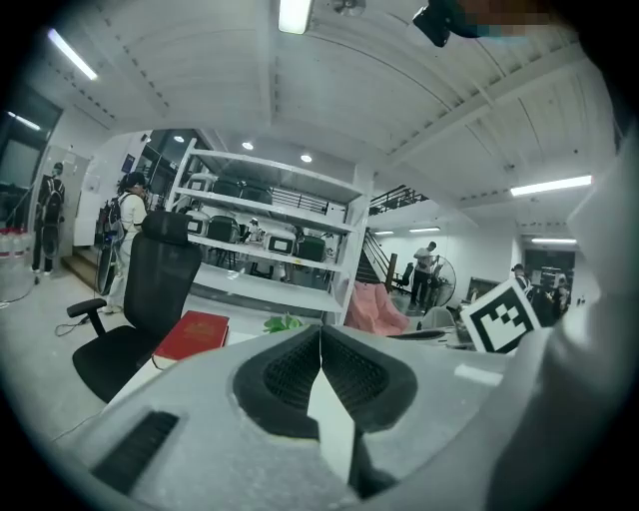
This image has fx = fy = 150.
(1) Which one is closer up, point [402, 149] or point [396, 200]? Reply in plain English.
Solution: For point [402, 149] versus point [396, 200], closer to the camera is point [402, 149].
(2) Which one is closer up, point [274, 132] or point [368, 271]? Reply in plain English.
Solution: For point [274, 132] versus point [368, 271], closer to the camera is point [274, 132].
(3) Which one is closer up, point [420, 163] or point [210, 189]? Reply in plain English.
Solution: For point [420, 163] versus point [210, 189], closer to the camera is point [210, 189].
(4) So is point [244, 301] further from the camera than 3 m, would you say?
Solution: nope
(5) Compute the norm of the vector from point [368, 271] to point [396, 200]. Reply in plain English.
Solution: The direct distance between point [368, 271] and point [396, 200] works out to 3.08 m.
